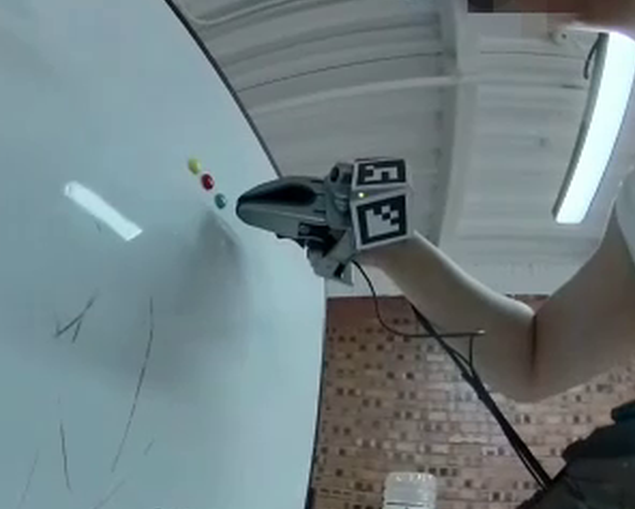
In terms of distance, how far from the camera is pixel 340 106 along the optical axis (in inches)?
76.69

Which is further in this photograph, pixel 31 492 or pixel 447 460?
pixel 447 460

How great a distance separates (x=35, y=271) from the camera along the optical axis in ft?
0.539

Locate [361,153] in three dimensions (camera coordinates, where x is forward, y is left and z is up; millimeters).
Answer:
(2204, -288, 626)

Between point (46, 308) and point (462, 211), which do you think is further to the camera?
point (462, 211)

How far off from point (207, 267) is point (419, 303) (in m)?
0.266

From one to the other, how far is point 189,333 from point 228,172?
284 mm

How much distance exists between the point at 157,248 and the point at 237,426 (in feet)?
0.868

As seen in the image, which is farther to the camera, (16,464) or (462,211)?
(462,211)

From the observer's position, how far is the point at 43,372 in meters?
0.151

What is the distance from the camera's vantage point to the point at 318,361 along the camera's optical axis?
832 millimetres

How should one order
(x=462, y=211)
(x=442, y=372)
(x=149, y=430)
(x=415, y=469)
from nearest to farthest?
(x=149, y=430), (x=415, y=469), (x=442, y=372), (x=462, y=211)

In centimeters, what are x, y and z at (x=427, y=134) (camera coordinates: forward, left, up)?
(209.9, -67.6, 71.4)

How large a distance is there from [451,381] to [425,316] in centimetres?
199.0

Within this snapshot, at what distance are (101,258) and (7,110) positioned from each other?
141 millimetres

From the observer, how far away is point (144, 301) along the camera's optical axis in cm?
26.8

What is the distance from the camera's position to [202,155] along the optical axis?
444mm

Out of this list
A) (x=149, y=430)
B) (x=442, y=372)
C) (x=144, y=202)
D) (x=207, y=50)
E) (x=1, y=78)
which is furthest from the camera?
(x=442, y=372)

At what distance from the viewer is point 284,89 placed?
183.5 cm

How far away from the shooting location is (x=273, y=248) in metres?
0.642

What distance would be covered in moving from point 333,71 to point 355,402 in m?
1.926

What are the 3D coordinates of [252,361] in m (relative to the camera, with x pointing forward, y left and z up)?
(0.464, 0.090, -0.158)

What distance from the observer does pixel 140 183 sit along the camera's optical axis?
30.0 cm
